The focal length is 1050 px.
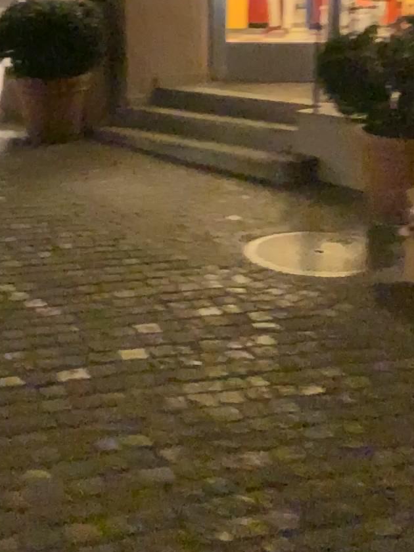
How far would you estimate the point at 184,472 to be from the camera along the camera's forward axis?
9.49 feet

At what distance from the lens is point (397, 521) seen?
2678 mm

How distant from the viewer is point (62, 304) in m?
4.12

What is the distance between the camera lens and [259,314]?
4.09 m

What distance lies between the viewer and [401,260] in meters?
4.56

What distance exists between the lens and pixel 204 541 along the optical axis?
256cm

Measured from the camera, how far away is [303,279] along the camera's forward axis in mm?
4527
